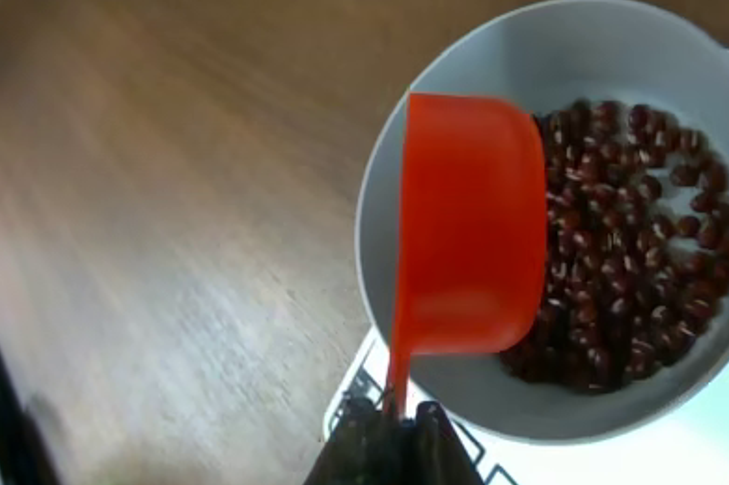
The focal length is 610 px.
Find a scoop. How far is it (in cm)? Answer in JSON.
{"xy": [470, 239], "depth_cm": 12.5}
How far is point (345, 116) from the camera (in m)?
0.336
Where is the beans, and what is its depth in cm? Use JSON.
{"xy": [632, 265], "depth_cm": 18.1}
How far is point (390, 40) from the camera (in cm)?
32.8
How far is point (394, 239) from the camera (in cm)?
20.3
